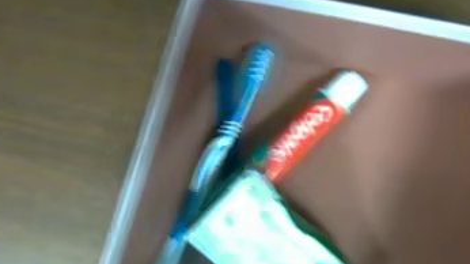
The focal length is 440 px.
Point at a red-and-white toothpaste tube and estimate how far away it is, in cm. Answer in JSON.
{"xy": [277, 158], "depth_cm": 28.1}
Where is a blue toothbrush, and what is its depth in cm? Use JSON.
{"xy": [260, 56], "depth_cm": 29.4}
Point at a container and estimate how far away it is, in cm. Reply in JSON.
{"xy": [431, 184], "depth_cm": 28.3}
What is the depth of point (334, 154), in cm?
29.6
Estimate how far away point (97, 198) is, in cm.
32.6
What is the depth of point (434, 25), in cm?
21.2
